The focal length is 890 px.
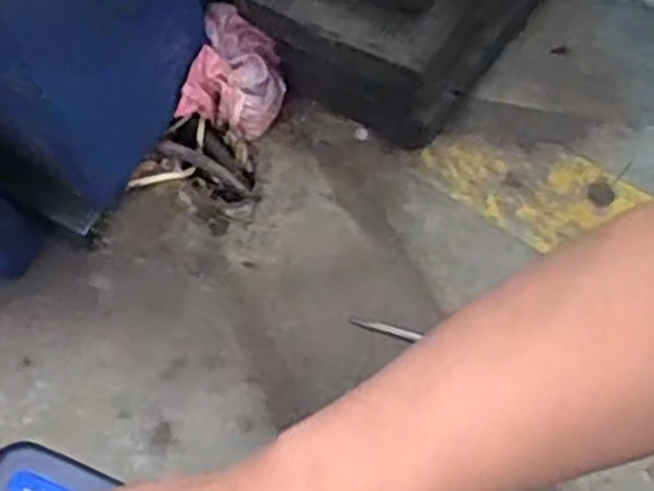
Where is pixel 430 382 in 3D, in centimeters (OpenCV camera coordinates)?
(4.2, 5.6, 37.8)

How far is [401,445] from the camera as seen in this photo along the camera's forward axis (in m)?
0.371

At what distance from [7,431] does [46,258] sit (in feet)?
0.582

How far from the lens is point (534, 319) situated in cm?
38.4

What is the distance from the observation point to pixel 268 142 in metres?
0.973

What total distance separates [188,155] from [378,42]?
27.3 centimetres

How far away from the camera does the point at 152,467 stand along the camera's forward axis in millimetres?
832

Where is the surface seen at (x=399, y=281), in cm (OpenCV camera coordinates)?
(7.1, 3.4, 89.3)

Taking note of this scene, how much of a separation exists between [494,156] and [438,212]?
0.087 meters

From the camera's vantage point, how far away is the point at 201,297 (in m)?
0.895

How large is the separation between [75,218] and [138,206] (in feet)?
0.239

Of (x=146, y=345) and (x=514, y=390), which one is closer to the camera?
(x=514, y=390)

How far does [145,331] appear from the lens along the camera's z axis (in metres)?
0.886

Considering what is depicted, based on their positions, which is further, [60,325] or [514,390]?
[60,325]

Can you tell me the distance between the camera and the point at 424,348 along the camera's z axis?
39.2 centimetres

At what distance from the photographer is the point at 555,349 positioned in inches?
14.79

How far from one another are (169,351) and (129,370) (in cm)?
4.3

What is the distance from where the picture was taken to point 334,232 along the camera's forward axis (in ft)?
3.020

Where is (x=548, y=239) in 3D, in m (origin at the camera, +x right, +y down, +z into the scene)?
(0.218, -0.007, 0.898)

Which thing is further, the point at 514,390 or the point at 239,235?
the point at 239,235

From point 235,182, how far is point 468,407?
63.6cm
